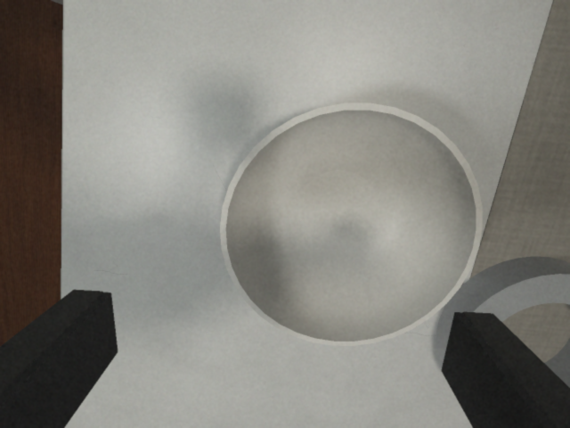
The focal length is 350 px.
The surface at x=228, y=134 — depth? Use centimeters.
The surface at x=228, y=134 sits about 20.9 cm away.
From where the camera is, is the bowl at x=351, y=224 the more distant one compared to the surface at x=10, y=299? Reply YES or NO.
NO
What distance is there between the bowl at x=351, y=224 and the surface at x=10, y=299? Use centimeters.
roughly 127.9 cm
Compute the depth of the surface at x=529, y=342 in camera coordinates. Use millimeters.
The surface at x=529, y=342 sits about 251 mm away.
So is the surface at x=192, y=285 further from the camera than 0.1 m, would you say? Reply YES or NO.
YES
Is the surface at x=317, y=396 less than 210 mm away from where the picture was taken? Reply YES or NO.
NO
